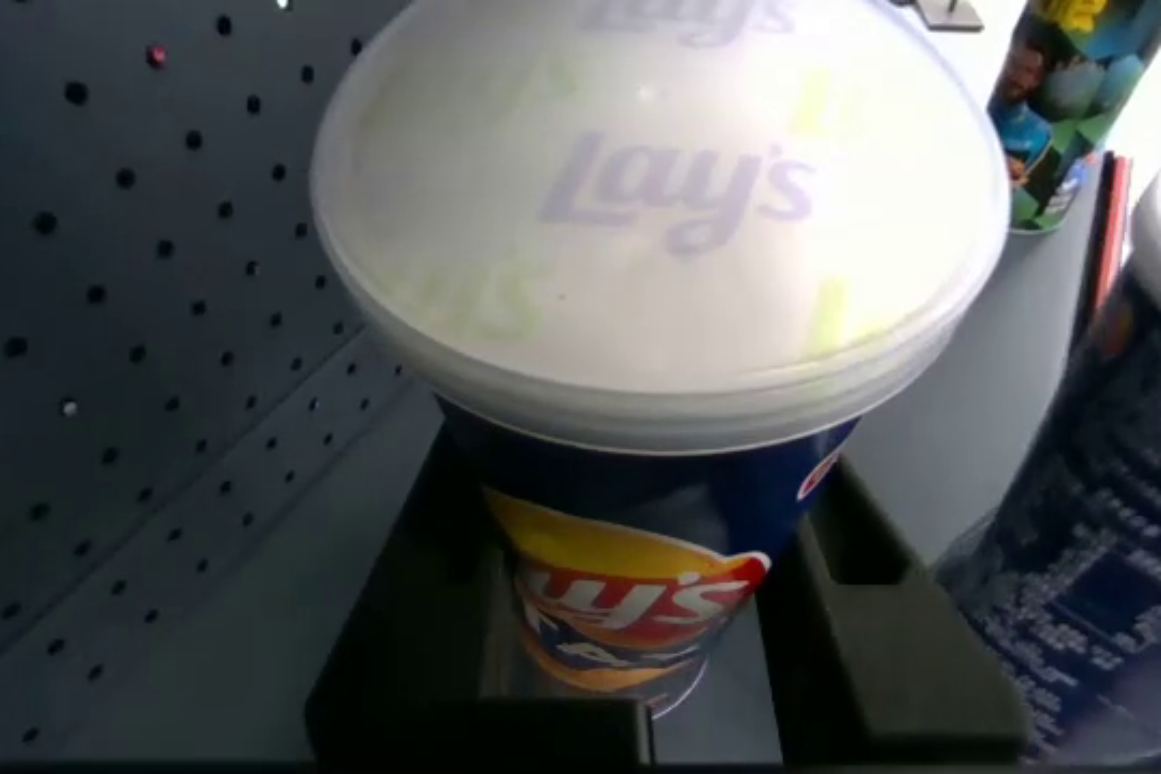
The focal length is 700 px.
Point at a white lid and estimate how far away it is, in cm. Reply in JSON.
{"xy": [661, 207], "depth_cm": 5.9}
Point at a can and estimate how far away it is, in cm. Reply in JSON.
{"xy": [1084, 41], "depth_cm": 34.0}
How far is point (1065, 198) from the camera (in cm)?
40.2
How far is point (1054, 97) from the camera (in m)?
0.362
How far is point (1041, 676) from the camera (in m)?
0.137
